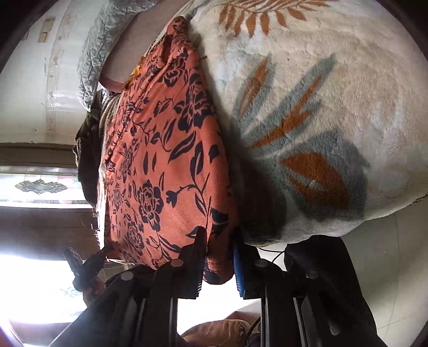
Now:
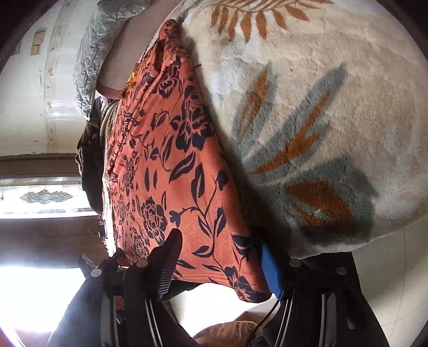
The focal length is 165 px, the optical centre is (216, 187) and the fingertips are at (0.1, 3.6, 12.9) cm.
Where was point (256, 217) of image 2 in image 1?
[250, 191]
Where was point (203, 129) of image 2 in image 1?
[204, 109]
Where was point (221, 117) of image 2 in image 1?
[223, 99]
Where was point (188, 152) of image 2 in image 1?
[189, 132]
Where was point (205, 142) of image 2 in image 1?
[204, 120]
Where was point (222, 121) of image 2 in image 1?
[224, 102]
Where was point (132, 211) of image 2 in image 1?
[127, 197]
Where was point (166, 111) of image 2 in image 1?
[170, 98]
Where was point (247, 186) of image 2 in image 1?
[244, 160]
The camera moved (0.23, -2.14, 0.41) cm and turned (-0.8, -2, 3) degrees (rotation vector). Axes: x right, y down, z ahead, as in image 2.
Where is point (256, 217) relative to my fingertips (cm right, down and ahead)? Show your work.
Same point in image 1: (250, 191)
Lens distortion: small
Corrected for the turn = (250, 191) rotated by (0.8, 2, -3) degrees = (256, 187)
Shift in y = 187 − 217 = -30 px
Pixels from centre = 187 − 187 = 0 px
Depth = (focal length × move down − pixels from centre × move ahead) / shift = (165 × (-2.14) − 0 × 0.41) / (-30) = (-353.1 − 0) / (-30) = -353.1 / (-30) = 11.8 cm
Right of the camera = (x − centre x) × depth / focal length = (256 − 216) × 11.8 / 165 = 2.9 cm
Down from the camera = (y − centre y) × depth / focal length = (217 − 187) × 11.8 / 165 = 2.1 cm
Offset = (right, down, depth) − fingertips = (2.9, 2.1, 11.8) − (0.1, 3.6, 12.9) = (2.8, -1.5, -1.1) cm
Would closing now pinch that exact spot? maybe
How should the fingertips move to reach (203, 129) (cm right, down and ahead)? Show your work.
Same point in image 1: (204, 109)
Lens distortion: too large to triangulate
Depth by eye ≈ 12.0 cm
Right of the camera ≈ -1.0 cm
Down from the camera ≈ -4.4 cm
Offset = (right, down, depth) − fingertips = (-1.0, -4.4, 12.0) − (0.1, 3.6, 12.9) = (-1.1, -8.0, -0.9) cm
Would closing now pinch that exact spot? no
